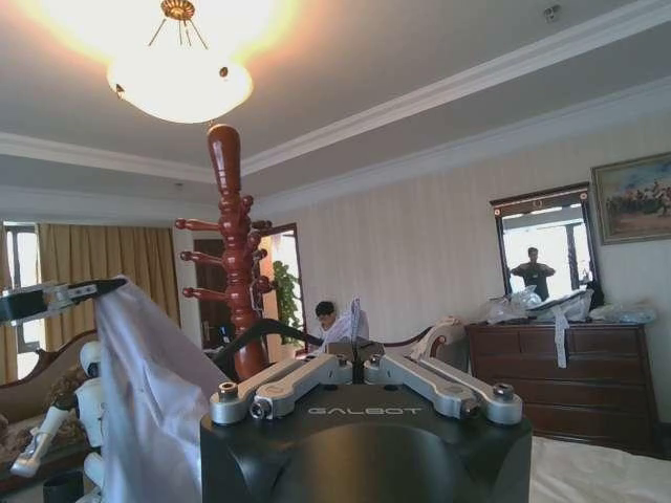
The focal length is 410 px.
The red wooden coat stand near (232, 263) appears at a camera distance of 106.0 cm.
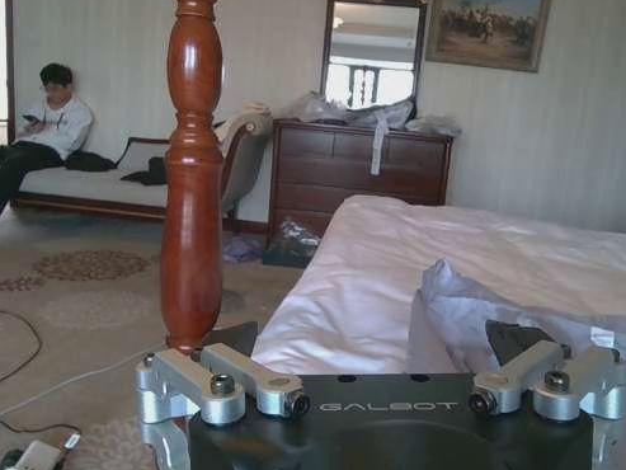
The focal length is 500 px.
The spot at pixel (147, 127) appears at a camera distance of 394.2 cm.
